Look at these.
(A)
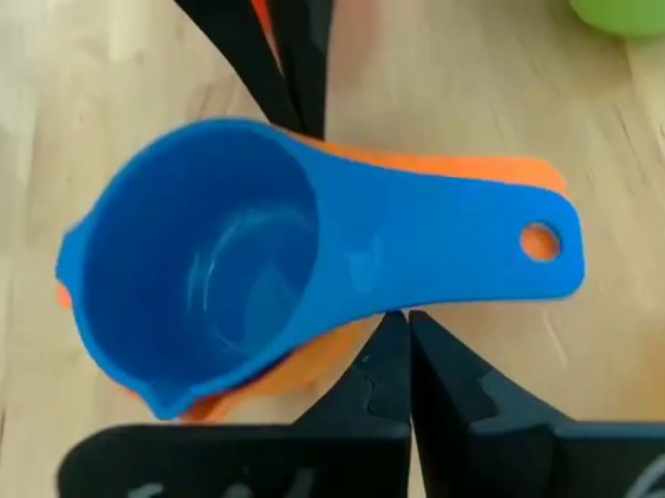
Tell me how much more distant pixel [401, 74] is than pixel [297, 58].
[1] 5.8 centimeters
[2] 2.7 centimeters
1

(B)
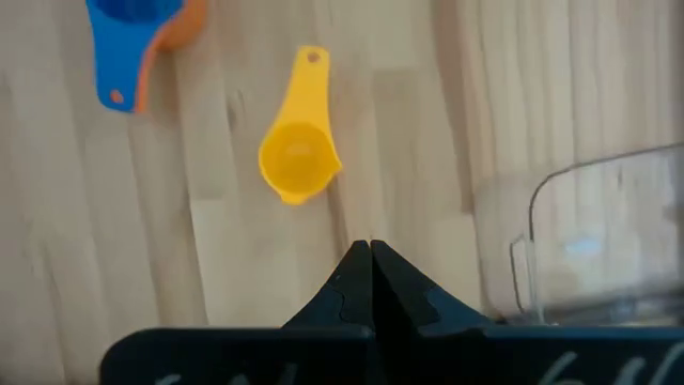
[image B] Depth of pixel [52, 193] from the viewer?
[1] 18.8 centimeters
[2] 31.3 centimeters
2

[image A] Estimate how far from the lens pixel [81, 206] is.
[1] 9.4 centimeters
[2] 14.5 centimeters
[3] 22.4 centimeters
3

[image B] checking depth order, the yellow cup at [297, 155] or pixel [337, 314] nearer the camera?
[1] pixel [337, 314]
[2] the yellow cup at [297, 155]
1

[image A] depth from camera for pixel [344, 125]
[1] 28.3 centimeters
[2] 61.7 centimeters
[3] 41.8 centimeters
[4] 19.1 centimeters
4

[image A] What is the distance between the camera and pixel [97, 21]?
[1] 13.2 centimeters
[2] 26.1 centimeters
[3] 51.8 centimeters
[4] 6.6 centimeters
2

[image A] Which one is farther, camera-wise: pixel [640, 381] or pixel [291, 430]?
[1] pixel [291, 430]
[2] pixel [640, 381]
2

